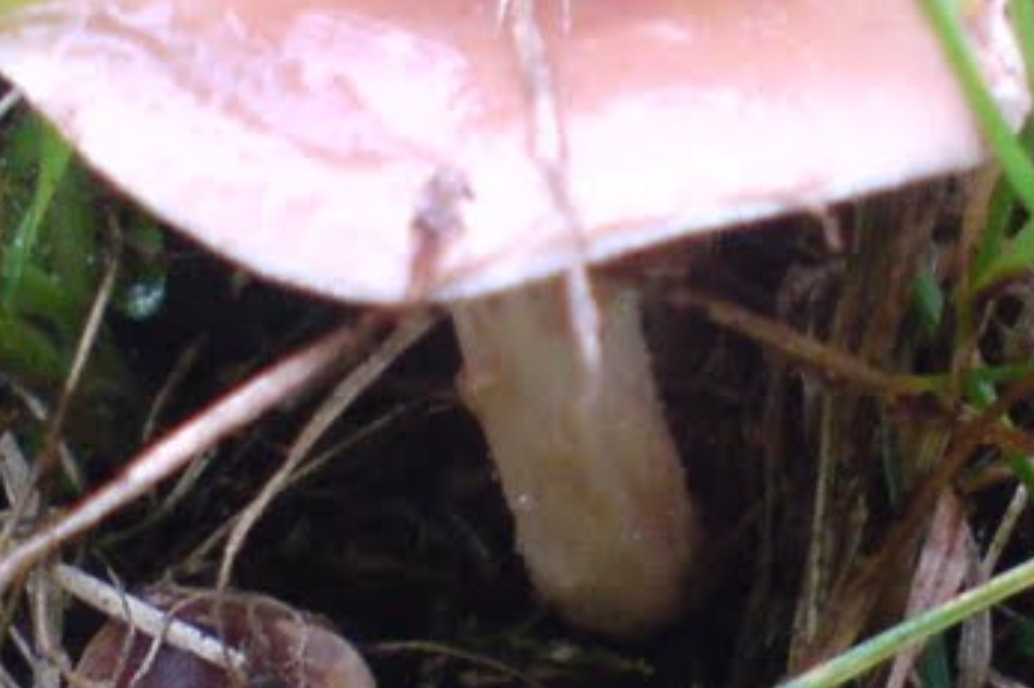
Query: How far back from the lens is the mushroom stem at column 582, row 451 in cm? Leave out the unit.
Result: 18.3
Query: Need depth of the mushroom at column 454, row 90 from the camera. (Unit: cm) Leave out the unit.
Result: 14.1
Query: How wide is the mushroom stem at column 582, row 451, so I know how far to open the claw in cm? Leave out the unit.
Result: 1.1
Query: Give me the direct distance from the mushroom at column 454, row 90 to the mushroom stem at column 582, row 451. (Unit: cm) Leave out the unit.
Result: 4.6
